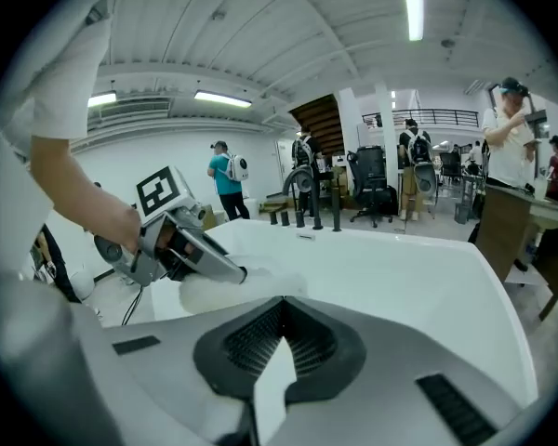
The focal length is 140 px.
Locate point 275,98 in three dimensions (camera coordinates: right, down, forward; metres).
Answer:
(-0.096, -2.593, 2.402)

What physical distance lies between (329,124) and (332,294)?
4.135 metres

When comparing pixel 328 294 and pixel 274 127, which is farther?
pixel 274 127

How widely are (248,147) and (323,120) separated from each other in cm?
221.5

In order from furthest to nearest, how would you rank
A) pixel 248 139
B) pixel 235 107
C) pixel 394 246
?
pixel 248 139
pixel 235 107
pixel 394 246

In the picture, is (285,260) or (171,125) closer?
(285,260)

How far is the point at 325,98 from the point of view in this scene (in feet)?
8.442

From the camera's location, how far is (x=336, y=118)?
119.87 inches

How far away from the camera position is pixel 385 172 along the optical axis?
235.7 centimetres

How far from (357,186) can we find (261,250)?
1.833 metres

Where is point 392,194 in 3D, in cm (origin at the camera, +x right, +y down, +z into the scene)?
(190.9, -49.0, 194.3)

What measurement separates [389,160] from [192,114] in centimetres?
408.7

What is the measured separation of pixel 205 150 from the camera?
9.588ft

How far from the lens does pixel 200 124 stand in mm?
2485

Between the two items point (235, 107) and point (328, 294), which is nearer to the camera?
point (328, 294)

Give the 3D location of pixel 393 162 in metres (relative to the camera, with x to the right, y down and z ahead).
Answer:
(1.978, -1.076, 1.911)

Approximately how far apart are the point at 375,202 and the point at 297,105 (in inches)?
110.43

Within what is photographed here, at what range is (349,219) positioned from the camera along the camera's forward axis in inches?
86.40

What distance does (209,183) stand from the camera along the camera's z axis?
3.117m

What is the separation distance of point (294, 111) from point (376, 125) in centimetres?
584.6

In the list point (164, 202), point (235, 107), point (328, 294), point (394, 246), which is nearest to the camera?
point (164, 202)

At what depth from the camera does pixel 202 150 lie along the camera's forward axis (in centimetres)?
287.1

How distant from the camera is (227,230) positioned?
105.9 cm
